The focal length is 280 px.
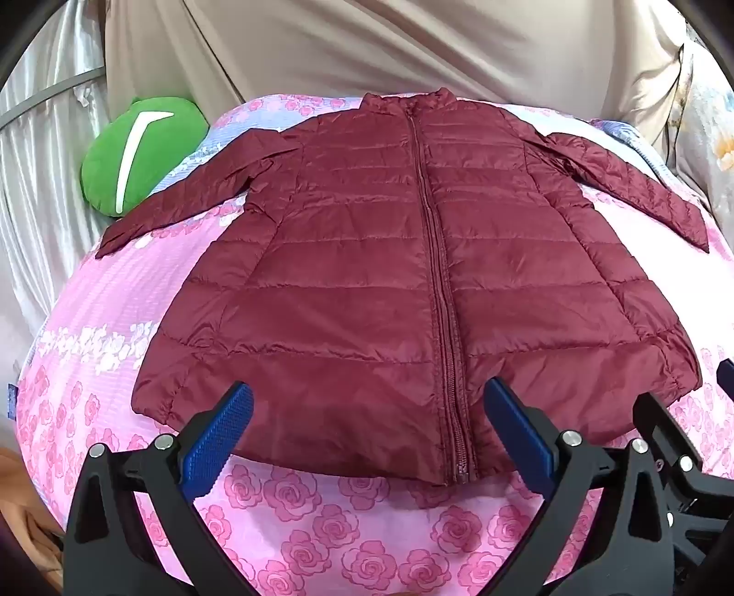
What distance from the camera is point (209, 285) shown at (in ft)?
0.664

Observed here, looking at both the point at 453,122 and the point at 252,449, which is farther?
the point at 453,122

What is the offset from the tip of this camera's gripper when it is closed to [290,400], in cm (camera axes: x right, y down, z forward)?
(-3.8, 1.6, 0.7)

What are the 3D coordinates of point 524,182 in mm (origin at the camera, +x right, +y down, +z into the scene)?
(178, -133, 257)

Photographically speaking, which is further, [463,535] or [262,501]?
[262,501]

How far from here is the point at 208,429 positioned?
7.4 cm

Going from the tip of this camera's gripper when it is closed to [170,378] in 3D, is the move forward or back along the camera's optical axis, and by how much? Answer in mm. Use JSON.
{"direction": "forward", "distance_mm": 24}

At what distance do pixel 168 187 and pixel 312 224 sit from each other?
422 mm

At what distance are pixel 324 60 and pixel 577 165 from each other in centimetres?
52.4

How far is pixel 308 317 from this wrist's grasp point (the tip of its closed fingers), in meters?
0.058

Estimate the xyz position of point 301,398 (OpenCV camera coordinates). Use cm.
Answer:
(-3.2, 4.9, 13.7)

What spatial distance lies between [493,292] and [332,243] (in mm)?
119

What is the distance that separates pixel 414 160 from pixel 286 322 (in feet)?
0.801

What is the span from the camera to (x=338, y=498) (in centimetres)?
13.0

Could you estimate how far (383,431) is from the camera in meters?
0.123

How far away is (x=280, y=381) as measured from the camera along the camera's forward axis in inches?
5.72

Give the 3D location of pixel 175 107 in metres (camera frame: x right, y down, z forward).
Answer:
(-0.452, -0.465, 0.439)

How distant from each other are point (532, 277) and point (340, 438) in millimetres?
150

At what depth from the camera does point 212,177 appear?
0.384 metres

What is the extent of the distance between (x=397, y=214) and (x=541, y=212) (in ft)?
0.439

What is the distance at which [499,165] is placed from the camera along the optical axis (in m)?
0.282

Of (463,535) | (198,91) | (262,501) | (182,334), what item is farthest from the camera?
(198,91)

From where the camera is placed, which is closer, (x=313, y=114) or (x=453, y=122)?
(x=453, y=122)

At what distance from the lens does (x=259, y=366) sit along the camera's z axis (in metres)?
0.154

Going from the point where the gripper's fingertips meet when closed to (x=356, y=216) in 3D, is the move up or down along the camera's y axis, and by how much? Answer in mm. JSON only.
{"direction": "up", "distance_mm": 104}

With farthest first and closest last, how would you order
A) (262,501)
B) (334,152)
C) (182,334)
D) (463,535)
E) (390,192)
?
1. (334,152)
2. (390,192)
3. (182,334)
4. (262,501)
5. (463,535)

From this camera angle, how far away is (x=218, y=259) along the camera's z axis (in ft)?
0.712
